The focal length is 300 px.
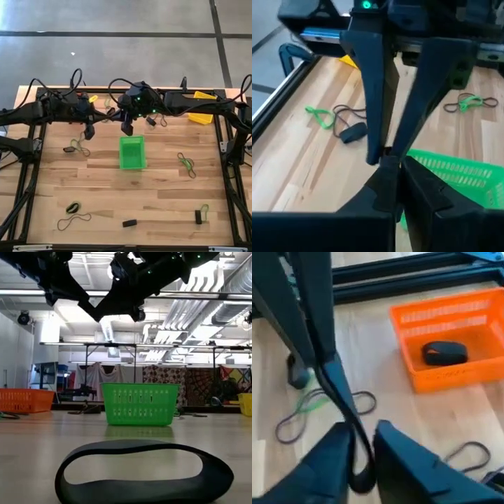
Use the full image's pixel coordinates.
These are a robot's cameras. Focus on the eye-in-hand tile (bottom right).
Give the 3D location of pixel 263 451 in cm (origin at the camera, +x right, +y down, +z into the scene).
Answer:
(-13.1, 8.4, 33.5)

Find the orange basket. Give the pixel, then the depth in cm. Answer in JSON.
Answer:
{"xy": [470, 336], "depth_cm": 43.2}

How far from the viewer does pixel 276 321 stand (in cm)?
9.2

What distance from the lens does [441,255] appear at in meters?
0.53

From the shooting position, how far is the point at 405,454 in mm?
78

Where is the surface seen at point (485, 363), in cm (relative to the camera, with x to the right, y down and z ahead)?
(11.1, -1.5, 33.9)

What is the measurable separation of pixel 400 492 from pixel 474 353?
36.4cm

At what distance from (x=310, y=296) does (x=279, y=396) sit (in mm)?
308

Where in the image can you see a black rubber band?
(363, 481)

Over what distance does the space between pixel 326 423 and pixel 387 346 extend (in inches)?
5.56

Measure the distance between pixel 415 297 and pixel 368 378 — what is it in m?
0.17

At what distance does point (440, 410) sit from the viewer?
36.7 cm

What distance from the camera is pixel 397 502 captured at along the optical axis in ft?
0.25

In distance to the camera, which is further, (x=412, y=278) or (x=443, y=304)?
(x=412, y=278)

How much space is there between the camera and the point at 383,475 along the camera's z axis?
0.09 m

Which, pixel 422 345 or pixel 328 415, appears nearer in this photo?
pixel 328 415

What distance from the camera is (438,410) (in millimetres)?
367

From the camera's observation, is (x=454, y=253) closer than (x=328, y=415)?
No

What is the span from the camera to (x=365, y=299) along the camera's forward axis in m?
0.49
